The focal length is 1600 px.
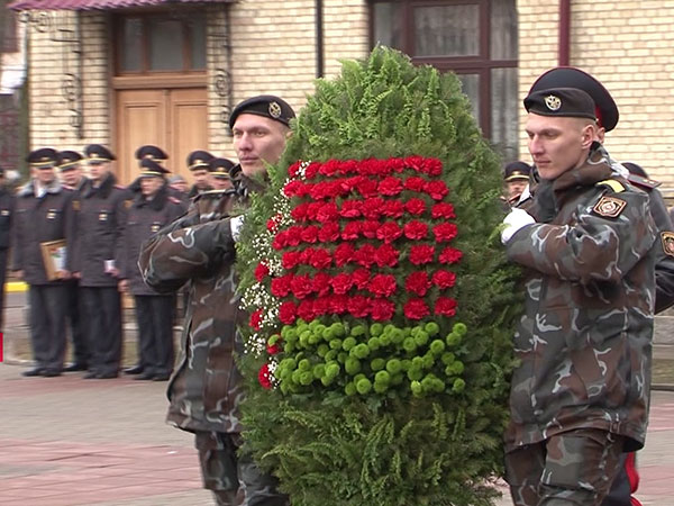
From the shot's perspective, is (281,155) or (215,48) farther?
(215,48)

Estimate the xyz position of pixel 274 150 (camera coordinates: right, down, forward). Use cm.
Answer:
(-22, -36, 562)

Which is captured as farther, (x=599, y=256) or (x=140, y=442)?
(x=140, y=442)

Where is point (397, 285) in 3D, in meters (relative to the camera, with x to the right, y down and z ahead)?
(0.18, 0.09, 4.68)

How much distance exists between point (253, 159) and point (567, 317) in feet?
4.53

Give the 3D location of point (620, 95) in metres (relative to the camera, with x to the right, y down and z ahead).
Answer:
(2.82, -1.57, 15.97)

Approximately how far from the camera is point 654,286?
195 inches

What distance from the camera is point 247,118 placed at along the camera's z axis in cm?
559

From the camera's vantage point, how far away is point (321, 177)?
4855 millimetres

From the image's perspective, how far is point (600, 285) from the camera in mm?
4768

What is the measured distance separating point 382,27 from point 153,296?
4.60m

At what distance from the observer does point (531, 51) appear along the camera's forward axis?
1635cm

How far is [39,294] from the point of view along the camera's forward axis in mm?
15109

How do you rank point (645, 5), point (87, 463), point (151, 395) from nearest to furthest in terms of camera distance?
point (87, 463) < point (151, 395) < point (645, 5)

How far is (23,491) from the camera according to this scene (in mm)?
8644

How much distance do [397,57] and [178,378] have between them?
4.88ft

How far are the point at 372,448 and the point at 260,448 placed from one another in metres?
0.48

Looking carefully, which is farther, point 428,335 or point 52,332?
point 52,332

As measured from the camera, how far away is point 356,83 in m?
4.89

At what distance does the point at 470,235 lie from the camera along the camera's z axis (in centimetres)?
476

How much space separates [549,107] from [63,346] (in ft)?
34.7

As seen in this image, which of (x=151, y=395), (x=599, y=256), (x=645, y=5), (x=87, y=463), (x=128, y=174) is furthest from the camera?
(x=128, y=174)

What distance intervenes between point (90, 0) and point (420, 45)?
11.9ft
